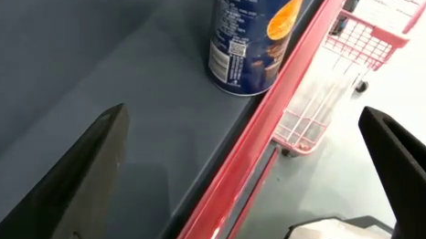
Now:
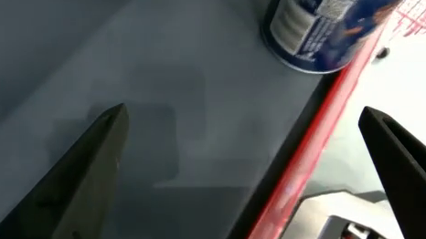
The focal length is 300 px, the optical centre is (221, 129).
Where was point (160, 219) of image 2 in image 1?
[127, 199]
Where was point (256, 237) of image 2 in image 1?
[196, 210]
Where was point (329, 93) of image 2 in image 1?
[255, 109]
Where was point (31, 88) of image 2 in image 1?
[39, 115]
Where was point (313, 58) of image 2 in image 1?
[238, 84]
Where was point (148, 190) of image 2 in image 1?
[119, 180]
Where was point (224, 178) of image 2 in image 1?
[174, 170]
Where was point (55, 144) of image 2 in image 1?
[54, 152]
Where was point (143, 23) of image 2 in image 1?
[120, 67]
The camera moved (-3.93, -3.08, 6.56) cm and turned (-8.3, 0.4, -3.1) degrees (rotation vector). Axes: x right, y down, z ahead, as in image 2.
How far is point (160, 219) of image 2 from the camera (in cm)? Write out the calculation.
In image 1: (127, 199)
Lens distortion: small
With the camera's turn undone = (127, 199) rotated by (8.3, -0.4, 3.1) degrees = (124, 149)
Parallax in y = 149 - 219 = -70 px
Pixels from centre = 149 - 129 = 20 px
Depth = (focal length · move down - pixels from centre · move ahead) / parallax = (300 · (-3.08) - 20 · 6.56) / (-70) = (-924 - 131.2) / (-70) = -1055.2 / (-70) = 15.1 cm
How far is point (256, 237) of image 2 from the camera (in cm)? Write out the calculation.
In image 1: (196, 210)
Lens distortion: small
With the camera's turn undone = (196, 210) rotated by (8.3, -0.4, 3.1) degrees = (192, 163)
Parallax in y = 163 - 237 = -74 px
Pixels from centre = 163 - 129 = 34 px
Depth = (focal length · move down - pixels from centre · move ahead) / parallax = (300 · (-3.08) - 34 · 6.56) / (-74) = (-924 - 223.04) / (-74) = -1147.04 / (-74) = 15.5 cm
